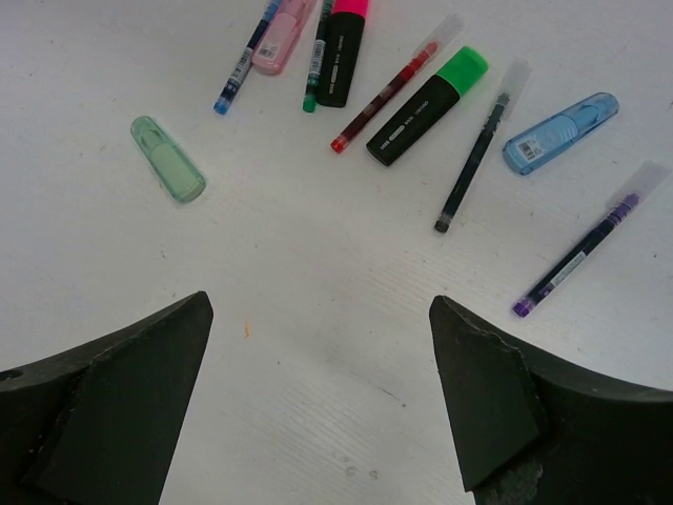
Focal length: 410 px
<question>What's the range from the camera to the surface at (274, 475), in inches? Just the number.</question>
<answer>10.9</answer>
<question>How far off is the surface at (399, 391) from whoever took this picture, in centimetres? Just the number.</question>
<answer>27.5</answer>
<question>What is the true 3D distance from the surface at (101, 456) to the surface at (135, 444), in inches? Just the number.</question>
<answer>0.6</answer>
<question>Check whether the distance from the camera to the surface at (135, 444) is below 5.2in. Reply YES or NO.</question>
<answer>YES</answer>
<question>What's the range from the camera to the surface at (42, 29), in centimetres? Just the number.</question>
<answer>37.6</answer>
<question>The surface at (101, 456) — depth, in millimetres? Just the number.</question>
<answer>82</answer>
